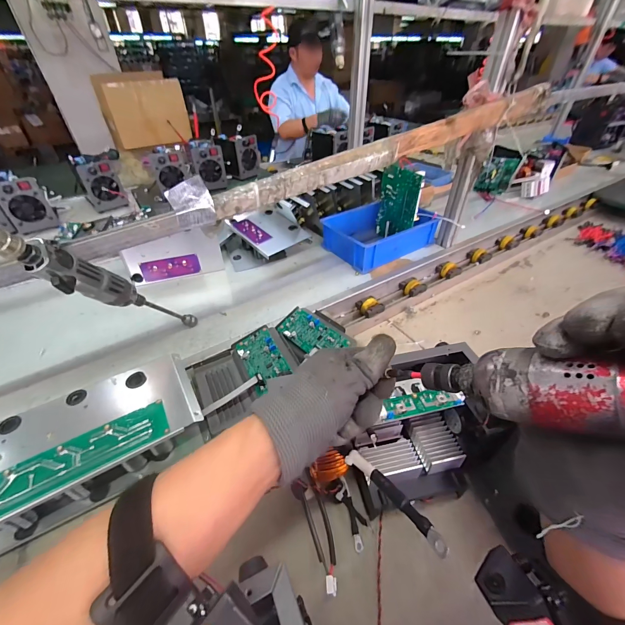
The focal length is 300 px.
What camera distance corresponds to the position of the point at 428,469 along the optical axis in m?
0.377

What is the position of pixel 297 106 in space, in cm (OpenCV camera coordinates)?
(-9.4, -127.7, 186.6)

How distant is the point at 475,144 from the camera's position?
690mm

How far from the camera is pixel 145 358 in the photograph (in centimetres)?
60.4

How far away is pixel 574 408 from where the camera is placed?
0.133 m

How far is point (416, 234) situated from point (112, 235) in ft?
2.440

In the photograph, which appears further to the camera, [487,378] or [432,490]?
[432,490]

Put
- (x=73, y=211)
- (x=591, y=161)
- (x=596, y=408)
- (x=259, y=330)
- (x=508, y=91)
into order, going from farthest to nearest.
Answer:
(x=591, y=161) > (x=73, y=211) > (x=508, y=91) > (x=259, y=330) > (x=596, y=408)

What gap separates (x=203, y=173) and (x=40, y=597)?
1.328 metres

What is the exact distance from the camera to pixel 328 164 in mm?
492

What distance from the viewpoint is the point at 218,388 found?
529mm

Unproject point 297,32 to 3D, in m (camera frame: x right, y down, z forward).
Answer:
(-0.085, -1.572, 1.686)

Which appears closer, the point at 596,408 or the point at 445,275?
the point at 596,408

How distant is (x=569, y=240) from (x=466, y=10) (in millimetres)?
956

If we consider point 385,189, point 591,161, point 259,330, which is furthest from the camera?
point 591,161

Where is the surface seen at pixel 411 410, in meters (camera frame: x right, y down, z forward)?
(0.115, 0.113, 0.347)

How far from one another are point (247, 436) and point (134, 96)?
2.313 m

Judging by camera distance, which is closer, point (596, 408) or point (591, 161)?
point (596, 408)

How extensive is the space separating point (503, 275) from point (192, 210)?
94.4 centimetres

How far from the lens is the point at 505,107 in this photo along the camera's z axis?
64.3cm

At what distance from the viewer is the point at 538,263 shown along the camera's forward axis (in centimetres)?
101.3

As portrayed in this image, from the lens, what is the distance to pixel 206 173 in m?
1.231

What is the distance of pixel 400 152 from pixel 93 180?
1099 mm
